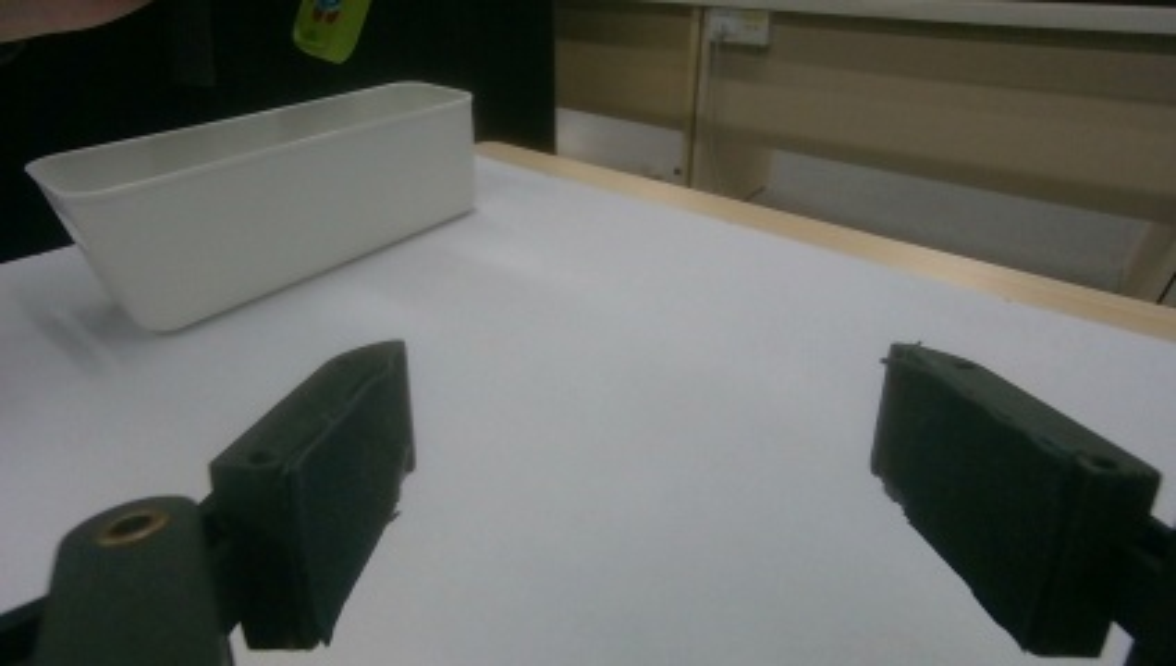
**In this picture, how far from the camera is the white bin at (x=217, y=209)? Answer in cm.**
Estimated at 35.6 cm.

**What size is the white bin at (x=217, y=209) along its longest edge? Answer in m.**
Estimated 0.260 m.

